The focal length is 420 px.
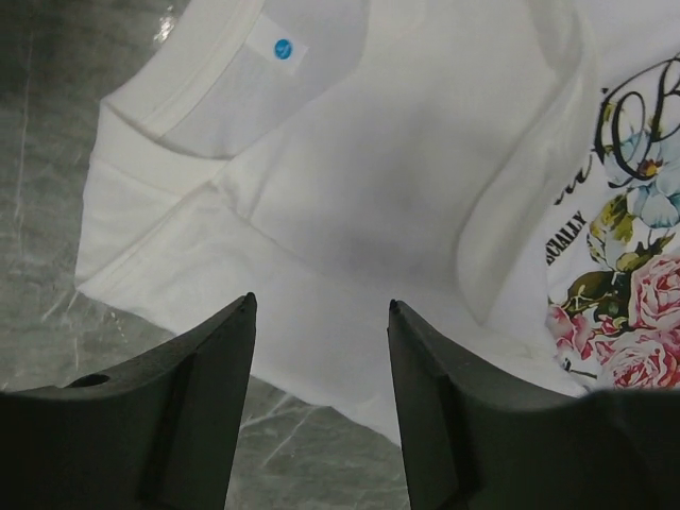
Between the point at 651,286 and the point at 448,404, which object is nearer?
the point at 448,404

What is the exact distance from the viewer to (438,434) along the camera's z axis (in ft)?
0.252

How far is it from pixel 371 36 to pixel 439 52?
34 millimetres

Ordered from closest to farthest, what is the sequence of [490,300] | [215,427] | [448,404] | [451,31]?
1. [448,404]
2. [215,427]
3. [451,31]
4. [490,300]

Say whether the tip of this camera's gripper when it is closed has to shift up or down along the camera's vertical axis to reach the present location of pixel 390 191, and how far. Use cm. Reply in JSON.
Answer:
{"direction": "up", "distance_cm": 5.3}

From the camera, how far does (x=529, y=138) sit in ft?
0.711

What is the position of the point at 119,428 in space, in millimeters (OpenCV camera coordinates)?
(-31, 25, 59)

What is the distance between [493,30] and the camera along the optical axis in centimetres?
19.9

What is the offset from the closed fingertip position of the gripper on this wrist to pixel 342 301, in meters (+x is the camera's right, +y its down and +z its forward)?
(0.008, 0.007, 0.090)

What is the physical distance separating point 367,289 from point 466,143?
95 mm

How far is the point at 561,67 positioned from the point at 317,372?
0.213 metres

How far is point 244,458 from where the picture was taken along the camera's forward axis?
27.3 cm

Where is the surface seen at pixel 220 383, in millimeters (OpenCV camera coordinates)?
(-30, 32, 106)

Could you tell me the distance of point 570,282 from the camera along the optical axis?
0.245m

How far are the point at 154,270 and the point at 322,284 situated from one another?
0.092 m

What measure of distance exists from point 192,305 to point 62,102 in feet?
0.390

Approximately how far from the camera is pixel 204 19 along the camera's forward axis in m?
0.189

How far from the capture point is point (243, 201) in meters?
0.217

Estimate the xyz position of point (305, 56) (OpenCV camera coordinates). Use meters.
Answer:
(-0.016, -0.096, 0.197)

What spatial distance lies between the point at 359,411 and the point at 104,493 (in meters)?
0.219

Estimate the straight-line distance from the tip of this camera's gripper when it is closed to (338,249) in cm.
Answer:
8.3

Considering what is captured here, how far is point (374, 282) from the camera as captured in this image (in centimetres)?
23.7

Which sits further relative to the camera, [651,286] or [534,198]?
[651,286]

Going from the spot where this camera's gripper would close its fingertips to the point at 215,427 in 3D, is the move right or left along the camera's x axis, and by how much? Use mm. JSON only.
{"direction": "left", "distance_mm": 25}

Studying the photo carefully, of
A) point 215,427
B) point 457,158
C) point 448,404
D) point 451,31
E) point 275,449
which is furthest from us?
point 275,449

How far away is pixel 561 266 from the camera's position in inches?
9.47

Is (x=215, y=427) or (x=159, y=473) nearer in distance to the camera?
(x=159, y=473)
